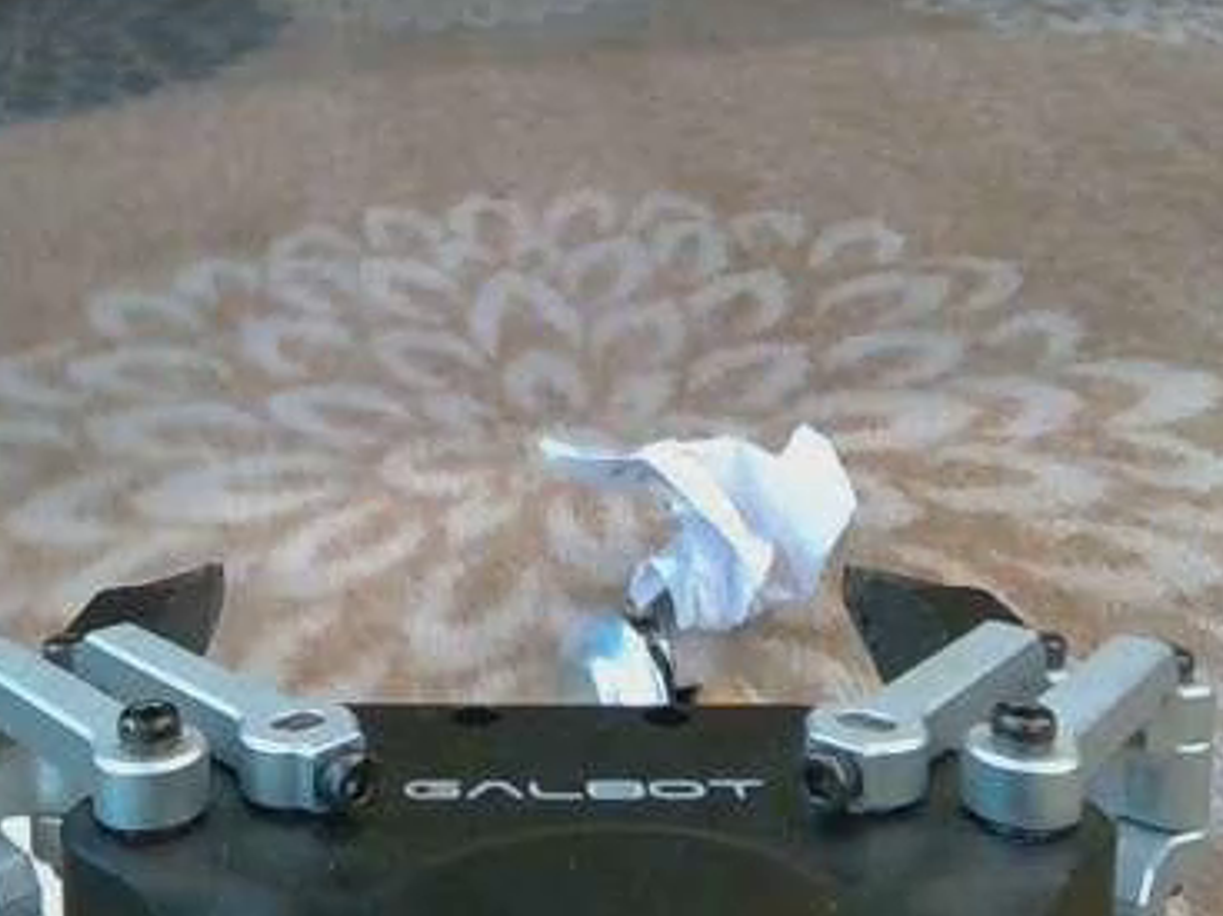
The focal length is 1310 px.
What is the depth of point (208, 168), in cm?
67.8
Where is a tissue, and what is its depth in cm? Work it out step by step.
Position in the image: (718, 517)
Endpoints: (696, 440), (706, 629)
Size in the image = √((706 − 696)² + (629 − 440)²) = 189 px
True size ≈ 5.1 cm
Distance = focal length × true size / size in the image = 1310 × 5.1 / 189 = 35.3 cm
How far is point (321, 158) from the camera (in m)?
0.69
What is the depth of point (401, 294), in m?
0.55
